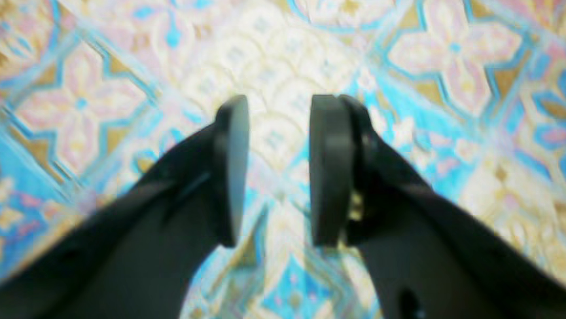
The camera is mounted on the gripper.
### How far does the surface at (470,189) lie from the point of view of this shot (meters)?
0.188 meters.

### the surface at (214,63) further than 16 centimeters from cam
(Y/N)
Y.

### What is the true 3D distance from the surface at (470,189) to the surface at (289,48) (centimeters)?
13.4 centimeters.

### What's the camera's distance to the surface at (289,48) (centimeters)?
22.3 centimeters.

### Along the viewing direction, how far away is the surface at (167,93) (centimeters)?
22.2 centimeters.

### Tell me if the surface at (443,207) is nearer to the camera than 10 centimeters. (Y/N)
Y.

